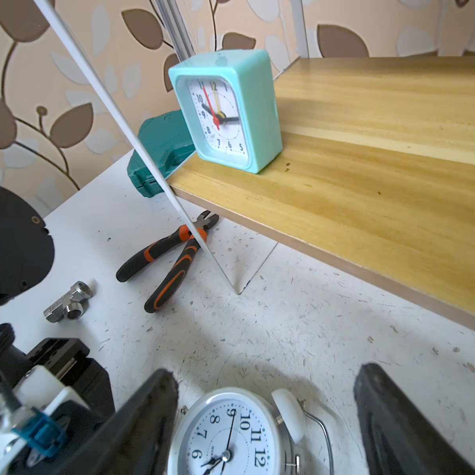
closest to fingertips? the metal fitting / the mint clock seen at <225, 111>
mint clock

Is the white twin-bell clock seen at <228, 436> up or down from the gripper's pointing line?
down

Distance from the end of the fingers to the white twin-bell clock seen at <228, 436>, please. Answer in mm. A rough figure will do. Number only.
134

